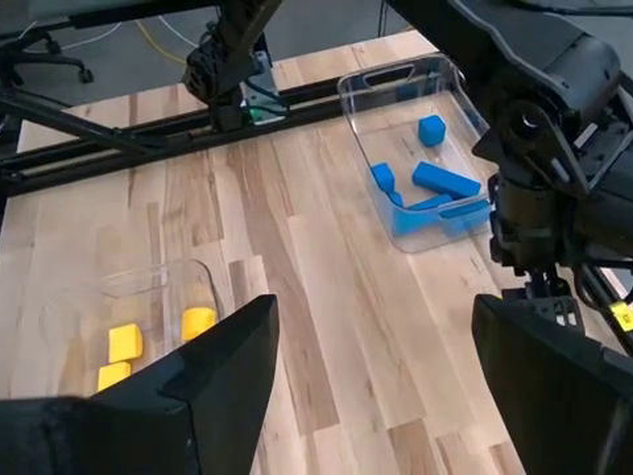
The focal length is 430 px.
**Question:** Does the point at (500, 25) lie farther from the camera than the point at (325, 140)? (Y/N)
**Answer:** N

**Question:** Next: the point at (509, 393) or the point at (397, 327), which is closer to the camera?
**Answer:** The point at (509, 393) is closer.

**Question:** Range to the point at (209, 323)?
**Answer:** About 0.504m from the camera.

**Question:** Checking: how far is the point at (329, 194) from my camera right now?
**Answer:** 0.613m or so.

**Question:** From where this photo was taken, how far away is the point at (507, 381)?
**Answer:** It's roughly 0.086m from the lens.

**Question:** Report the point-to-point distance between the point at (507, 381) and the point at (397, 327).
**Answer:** Close to 0.415m.

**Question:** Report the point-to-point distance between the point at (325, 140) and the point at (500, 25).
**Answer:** Best guess: 0.423m.

